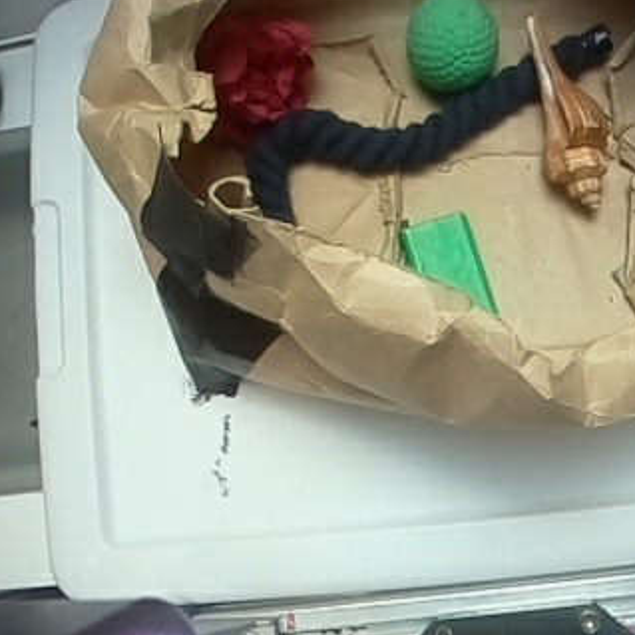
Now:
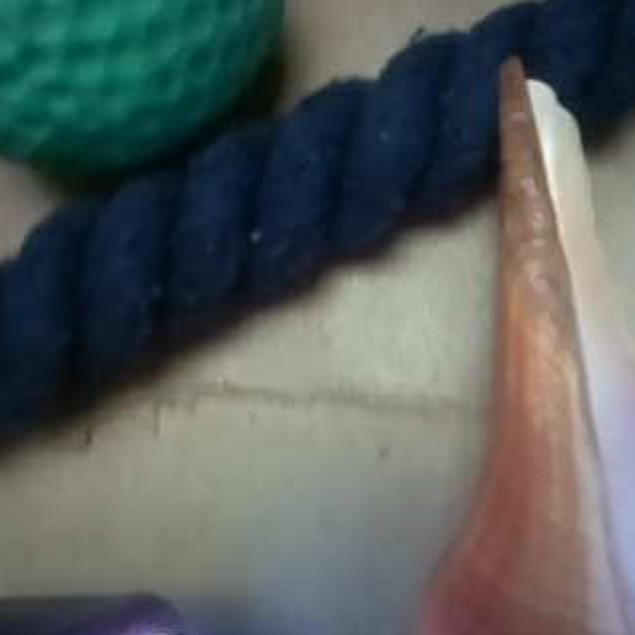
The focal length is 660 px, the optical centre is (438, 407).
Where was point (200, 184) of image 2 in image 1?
[481, 96]
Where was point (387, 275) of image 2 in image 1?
[519, 117]
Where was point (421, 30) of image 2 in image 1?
[524, 55]
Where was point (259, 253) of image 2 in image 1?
[494, 113]
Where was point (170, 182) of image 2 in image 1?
[473, 97]
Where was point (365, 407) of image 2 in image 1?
[520, 153]
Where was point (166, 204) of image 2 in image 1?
[473, 102]
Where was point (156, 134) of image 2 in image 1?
[472, 85]
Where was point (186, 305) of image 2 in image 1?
[477, 126]
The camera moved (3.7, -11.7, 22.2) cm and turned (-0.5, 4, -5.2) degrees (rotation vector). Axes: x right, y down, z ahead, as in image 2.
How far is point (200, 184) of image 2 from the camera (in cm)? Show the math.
Same point in image 1: (481, 96)
Lens distortion: small
With the camera's turn undone = (481, 96) rotated by (0.5, -4, 5.2) degrees = (463, 93)
Disparity in x = 463 - 200 = 263 px
Pixels from centre = 463 - 438 = 25 px
Depth = (focal length * move right - pixels from centre * move ahead) / disparity = (660 * 3.7 - 25 * 22.2) / 263 = (2442 - 555) / 263 = 1887 / 263 = 7.2 cm
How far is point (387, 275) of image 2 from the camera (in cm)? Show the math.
Same point in image 1: (519, 117)
Lens distortion: small
With the camera's turn undone = (519, 117) rotated by (0.5, -4, 5.2) degrees = (499, 119)
Disparity in y = 119 - 275 = -156 px
Pixels from centre = 119 - 407 = -288 px
Depth = (focal length * move down - pixels from centre * move ahead) / disparity = (660 * (-11.7) - (-288) * 22.2) / (-156) = (-7722 - (-6393.6)) / (-156) = -1328.4 / (-156) = 8.5 cm
